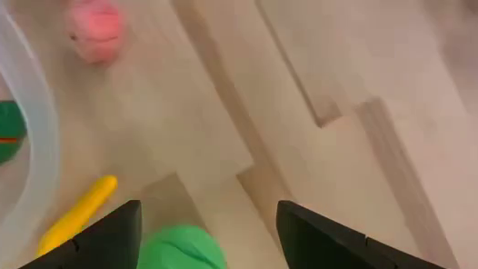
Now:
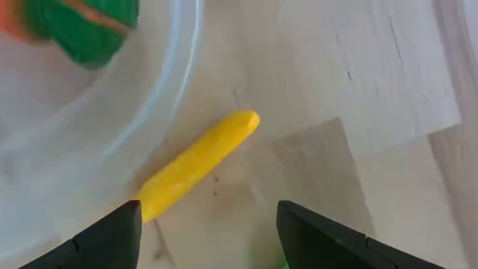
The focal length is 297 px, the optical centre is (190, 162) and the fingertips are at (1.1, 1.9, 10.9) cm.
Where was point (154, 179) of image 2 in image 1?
[49, 231]
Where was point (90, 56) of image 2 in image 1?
out of view
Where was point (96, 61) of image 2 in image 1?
out of view
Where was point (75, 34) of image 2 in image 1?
out of view
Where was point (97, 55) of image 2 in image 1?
out of view
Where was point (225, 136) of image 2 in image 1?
[94, 195]
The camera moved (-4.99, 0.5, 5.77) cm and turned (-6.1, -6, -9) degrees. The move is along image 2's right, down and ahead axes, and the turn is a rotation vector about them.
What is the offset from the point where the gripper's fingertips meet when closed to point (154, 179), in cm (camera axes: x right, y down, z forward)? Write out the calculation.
In image 1: (49, 231)
Lens distortion: small
Corrected for the turn = (49, 231) rotated by (6.1, 6, 9) degrees = (81, 177)
Shift in x = 81 - 154 = -73 px
Pixels from centre = 81 - 190 = -109 px
Depth = (focal length · move right - pixels from centre · move ahead) / shift = (297 · (-4.99) - (-109) · 5.77) / (-73) = (-1482.03 - (-628.93)) / (-73) = -853.1 / (-73) = 11.7 cm
Right of the camera = (x - centre x) · depth / focal length = (154 - 190) · 11.7 / 297 = -1.4 cm
Down from the camera = (y - centre y) · depth / focal length = (179 - 162) · 11.7 / 297 = 0.7 cm
Offset = (right, down, depth) - fingertips = (-1.4, 0.7, 11.7) - (1.1, 1.9, 10.9) = (-2.5, -1.2, 0.8) cm
Would the fingertips close on that exact spot? maybe
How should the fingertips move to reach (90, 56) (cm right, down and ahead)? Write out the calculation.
In image 1: out of view, so can't triangulate
Estimated depth ≈ 10.5 cm
Right of the camera = (x - centre x) · depth / focal length = (90 - 190) · 10.5 / 297 = -3.5 cm
Down from the camera = (y - centre y) · depth / focal length = (56 - 162) · 10.5 / 297 = -3.7 cm
Offset = (right, down, depth) - fingertips = (-3.5, -3.7, 10.5) - (1.1, 1.9, 10.9) = (-4.6, -5.6, -0.4) cm
Would the fingertips close on that exact spot? no
